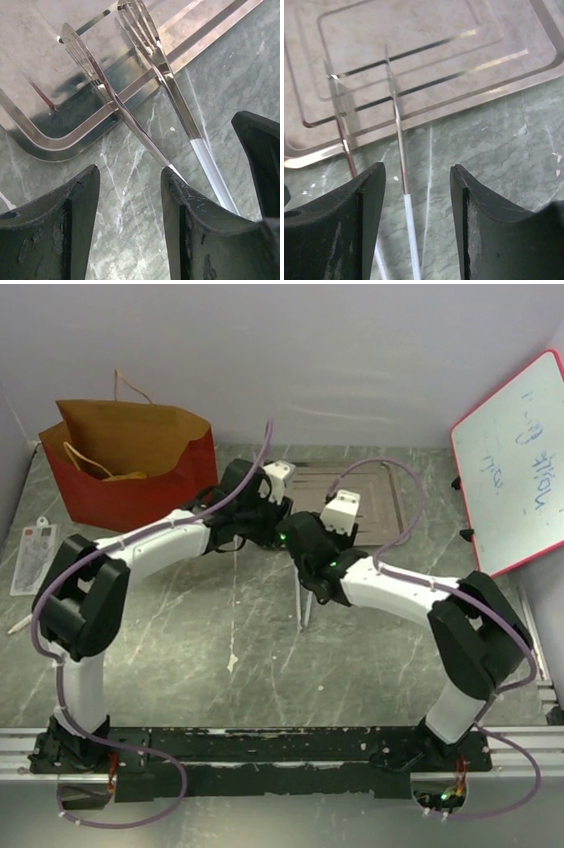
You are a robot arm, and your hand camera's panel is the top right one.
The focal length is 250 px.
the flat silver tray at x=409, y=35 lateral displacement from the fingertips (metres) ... 0.016 left
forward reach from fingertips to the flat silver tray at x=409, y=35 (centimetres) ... 19.5
